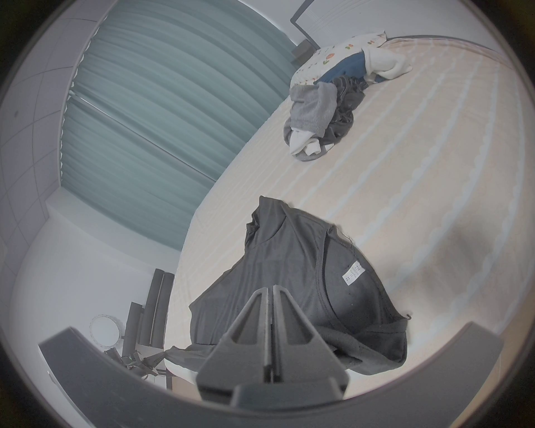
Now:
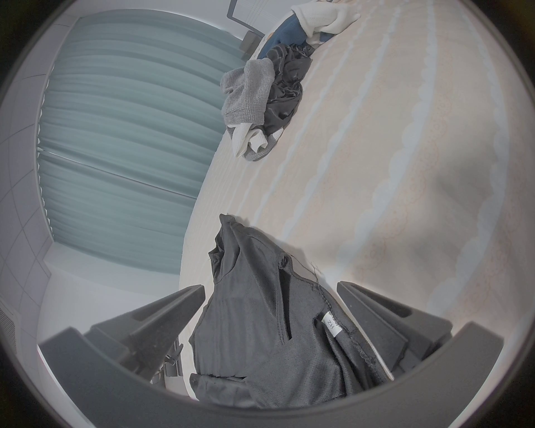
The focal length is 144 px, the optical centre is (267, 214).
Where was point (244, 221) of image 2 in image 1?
[288, 203]
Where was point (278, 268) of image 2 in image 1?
[326, 234]
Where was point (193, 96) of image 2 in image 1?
[238, 85]
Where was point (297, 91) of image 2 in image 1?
[350, 119]
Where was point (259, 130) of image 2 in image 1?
[317, 140]
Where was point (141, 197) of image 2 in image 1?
[162, 166]
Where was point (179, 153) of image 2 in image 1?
[210, 135]
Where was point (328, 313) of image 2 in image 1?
[355, 262]
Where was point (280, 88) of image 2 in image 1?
[339, 113]
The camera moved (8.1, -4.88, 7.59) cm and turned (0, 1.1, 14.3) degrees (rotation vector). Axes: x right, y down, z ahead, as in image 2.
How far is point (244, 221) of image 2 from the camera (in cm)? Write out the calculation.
In image 1: (288, 203)
Lens distortion: small
Corrected for the turn = (288, 203) rotated by (0, -1.1, -14.3) degrees = (282, 199)
Shift in x = 282 - 244 = 38 px
Pixels from centre = 282 - 267 = 15 px
Depth = (focal length * move right - pixels from centre * move ahead) / shift = (144 * 8.1 - 15 * 7.59) / 38 = (1166.4 - 113.85) / 38 = 1052.55 / 38 = 27.7 cm
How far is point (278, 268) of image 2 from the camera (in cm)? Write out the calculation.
In image 1: (326, 234)
Lens distortion: small
Corrected for the turn = (326, 234) rotated by (0, -1.1, -14.3) degrees = (326, 219)
Shift in y = 219 - 268 = -49 px
Pixels from centre = 219 - 214 = 5 px
Depth = (focal length * move down - pixels from centre * move ahead) / shift = (144 * (-4.88) - 5 * 7.59) / (-49) = (-702.72 - 37.95) / (-49) = -740.67 / (-49) = 15.1 cm
